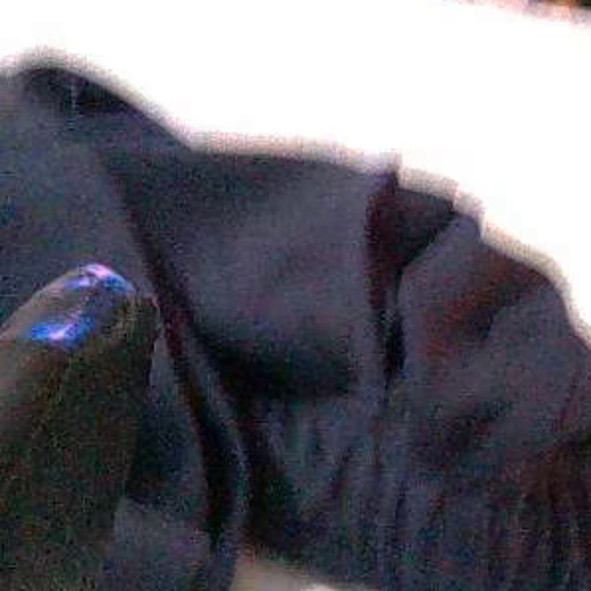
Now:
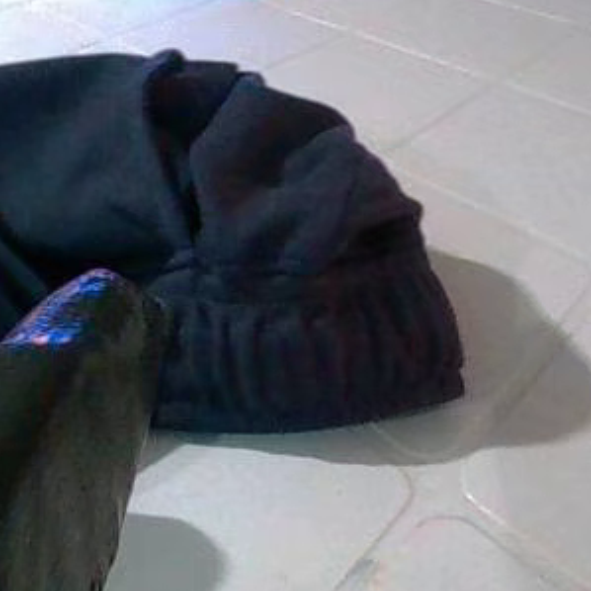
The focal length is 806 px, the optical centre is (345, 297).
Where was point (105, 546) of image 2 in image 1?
on the gripper
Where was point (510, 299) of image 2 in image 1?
out of view
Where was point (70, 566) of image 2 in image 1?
on the gripper
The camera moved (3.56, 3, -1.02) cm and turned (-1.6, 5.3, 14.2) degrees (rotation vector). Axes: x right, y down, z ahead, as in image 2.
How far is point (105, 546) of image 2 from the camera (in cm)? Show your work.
Match in image 1: it moves with the camera, so can't triangulate
Estimated depth ≈ 8.5 cm
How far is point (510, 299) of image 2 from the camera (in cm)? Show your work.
Match in image 1: out of view, so can't triangulate
Estimated depth ≈ 26.2 cm
